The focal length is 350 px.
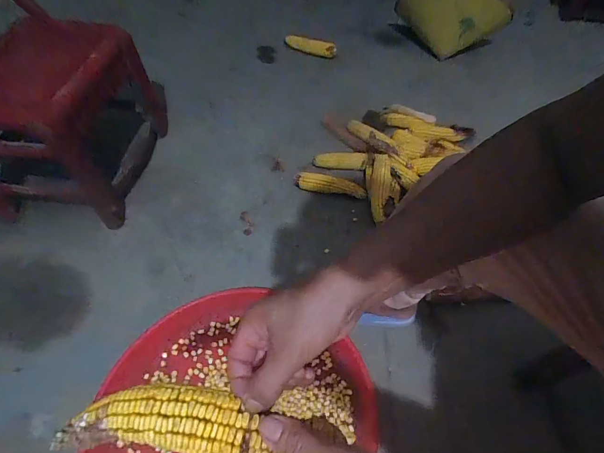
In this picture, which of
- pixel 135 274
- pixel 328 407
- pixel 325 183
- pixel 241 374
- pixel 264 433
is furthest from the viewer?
pixel 325 183

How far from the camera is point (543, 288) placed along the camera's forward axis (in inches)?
14.48

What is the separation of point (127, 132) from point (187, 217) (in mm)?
364

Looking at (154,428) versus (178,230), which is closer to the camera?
(154,428)

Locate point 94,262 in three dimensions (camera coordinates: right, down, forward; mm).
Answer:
(-483, 86, 866)

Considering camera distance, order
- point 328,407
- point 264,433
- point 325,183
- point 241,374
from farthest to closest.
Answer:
point 325,183 → point 328,407 → point 241,374 → point 264,433

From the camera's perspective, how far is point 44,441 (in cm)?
64.4

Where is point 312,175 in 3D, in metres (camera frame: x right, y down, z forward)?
(0.034, -0.140, 0.966)

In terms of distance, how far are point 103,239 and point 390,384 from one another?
0.733 m

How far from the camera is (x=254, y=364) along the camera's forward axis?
30.2 centimetres

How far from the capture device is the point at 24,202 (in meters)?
0.855

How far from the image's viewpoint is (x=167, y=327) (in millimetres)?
709

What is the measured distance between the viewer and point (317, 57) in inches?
53.84

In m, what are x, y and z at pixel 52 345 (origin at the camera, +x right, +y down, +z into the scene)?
(-0.486, 0.234, 0.733)

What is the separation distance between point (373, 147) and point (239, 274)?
497 millimetres

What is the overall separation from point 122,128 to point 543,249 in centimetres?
107.6

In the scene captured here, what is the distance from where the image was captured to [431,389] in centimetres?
68.9

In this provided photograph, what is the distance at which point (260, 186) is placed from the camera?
0.975 m

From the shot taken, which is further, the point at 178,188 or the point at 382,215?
the point at 178,188

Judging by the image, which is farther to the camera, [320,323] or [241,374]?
[241,374]

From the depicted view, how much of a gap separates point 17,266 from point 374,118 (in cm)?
103.3

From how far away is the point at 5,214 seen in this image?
84.5cm

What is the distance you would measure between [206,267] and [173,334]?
17.0cm
